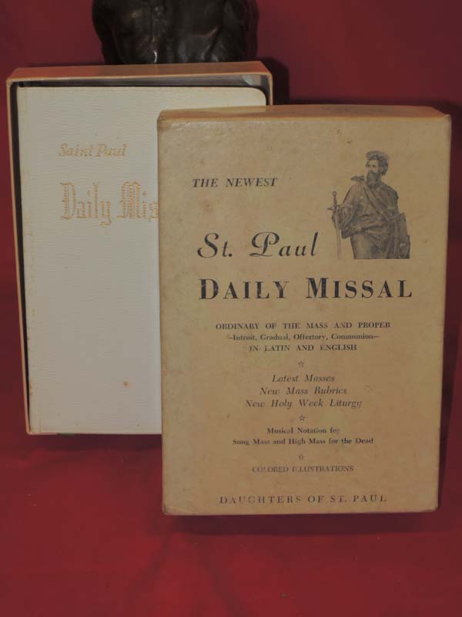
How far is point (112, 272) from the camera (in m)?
0.631
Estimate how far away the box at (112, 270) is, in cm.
65.6
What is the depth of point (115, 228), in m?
0.631
